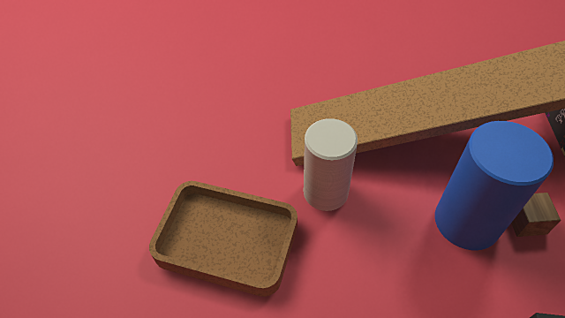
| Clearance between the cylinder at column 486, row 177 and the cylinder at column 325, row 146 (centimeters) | 6.1 centimeters |
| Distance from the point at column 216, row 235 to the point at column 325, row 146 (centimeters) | 9.9 centimeters |
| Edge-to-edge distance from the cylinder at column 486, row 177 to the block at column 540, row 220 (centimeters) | 0.7 centimeters |
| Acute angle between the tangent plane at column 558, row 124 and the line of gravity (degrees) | 0° |
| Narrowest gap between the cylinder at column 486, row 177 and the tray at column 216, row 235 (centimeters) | 9.6 centimeters |
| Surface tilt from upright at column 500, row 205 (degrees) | 0° |
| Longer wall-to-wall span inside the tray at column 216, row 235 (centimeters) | 8.1 centimeters |
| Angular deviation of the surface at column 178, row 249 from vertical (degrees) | 90° |
